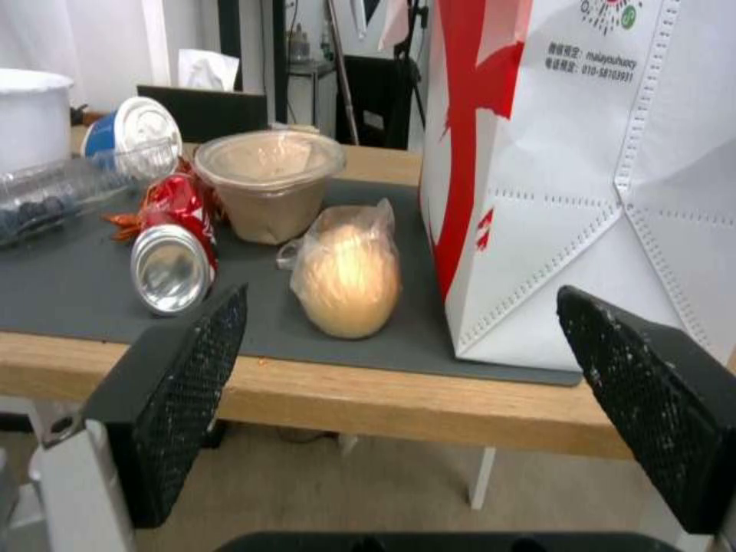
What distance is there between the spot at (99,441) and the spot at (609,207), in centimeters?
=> 26.5
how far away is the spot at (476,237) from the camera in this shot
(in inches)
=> 9.4
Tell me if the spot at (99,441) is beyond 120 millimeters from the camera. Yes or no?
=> No.
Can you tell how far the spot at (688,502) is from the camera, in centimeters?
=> 7.3
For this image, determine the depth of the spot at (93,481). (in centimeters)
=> 6.4
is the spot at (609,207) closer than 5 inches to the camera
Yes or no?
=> No.
